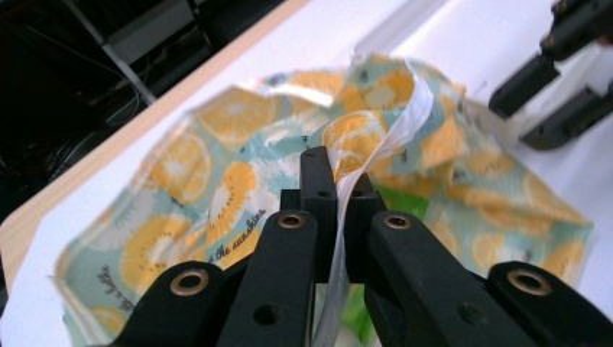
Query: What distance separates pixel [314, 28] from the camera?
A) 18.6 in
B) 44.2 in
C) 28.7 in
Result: A
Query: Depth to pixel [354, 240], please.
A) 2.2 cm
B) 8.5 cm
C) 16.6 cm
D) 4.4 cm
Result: B
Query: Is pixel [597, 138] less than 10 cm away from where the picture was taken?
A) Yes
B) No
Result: B
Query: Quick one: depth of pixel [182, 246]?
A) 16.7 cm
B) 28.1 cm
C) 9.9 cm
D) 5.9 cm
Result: B
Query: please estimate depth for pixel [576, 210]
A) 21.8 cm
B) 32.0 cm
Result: A
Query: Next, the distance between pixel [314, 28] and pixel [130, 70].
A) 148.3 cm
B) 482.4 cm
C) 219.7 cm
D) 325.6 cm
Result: A
